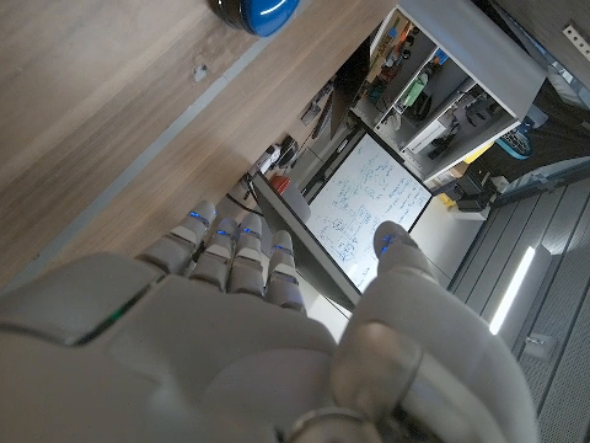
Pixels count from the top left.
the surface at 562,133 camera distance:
63 in.
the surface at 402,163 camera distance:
84 in.
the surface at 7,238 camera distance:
7 in.
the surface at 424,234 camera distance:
94 in.
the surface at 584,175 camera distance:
71 in.
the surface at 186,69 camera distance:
9 in.
